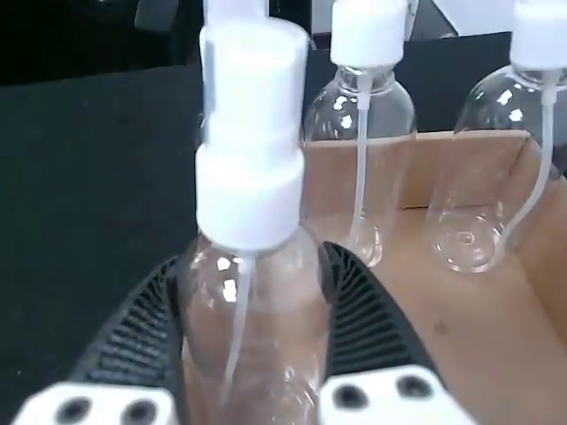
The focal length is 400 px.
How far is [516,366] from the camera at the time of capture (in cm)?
16.6

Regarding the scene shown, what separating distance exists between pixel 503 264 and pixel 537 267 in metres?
0.014

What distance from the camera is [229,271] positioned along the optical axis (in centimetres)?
9.2

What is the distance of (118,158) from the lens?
260 mm

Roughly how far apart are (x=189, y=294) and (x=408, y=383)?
54 millimetres

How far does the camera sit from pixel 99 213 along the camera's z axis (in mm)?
234

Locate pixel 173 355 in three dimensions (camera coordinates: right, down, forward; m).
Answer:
(-0.023, 0.032, 0.087)

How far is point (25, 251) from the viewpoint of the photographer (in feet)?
0.728

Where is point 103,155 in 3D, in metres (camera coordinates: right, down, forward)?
(-0.114, -0.034, 0.264)

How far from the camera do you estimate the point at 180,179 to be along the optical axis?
0.243 meters

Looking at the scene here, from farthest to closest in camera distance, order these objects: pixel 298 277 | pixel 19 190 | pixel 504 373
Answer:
pixel 19 190, pixel 504 373, pixel 298 277

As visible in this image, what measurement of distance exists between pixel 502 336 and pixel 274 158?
0.151m

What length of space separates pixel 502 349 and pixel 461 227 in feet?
0.200

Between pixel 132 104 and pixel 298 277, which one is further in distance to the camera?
pixel 132 104

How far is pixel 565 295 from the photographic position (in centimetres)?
16.9

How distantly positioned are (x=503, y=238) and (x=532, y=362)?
60 millimetres

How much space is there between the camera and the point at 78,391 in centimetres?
7.2

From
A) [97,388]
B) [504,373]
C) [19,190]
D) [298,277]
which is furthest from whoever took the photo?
[19,190]

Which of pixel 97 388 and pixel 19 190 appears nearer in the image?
pixel 97 388

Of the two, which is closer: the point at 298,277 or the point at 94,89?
the point at 298,277

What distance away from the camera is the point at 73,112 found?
29.6cm

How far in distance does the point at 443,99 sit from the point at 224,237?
0.815ft

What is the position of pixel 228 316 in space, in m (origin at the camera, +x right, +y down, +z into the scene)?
(-0.012, 0.026, 0.097)
